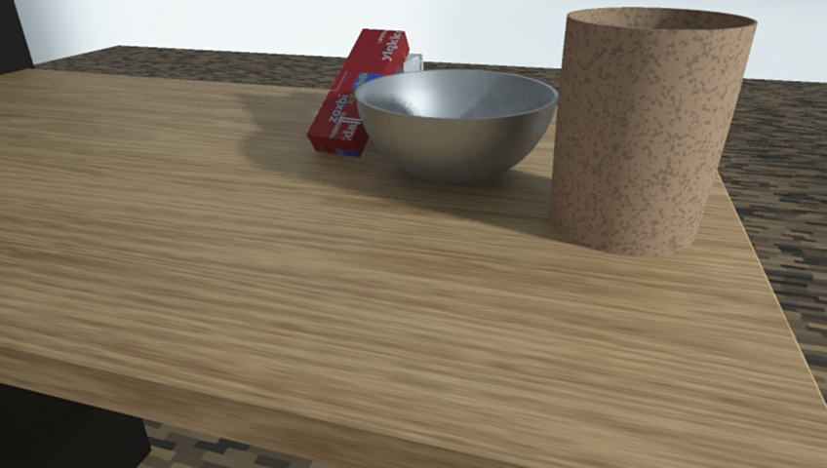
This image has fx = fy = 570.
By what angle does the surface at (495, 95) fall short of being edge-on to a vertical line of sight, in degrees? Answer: 18
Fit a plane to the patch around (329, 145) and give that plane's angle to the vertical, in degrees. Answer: 33
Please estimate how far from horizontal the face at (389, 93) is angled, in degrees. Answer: 76
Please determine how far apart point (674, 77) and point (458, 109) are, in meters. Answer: 0.250
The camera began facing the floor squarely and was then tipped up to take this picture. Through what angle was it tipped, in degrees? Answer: 62
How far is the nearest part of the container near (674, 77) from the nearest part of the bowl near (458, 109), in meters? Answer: 0.020
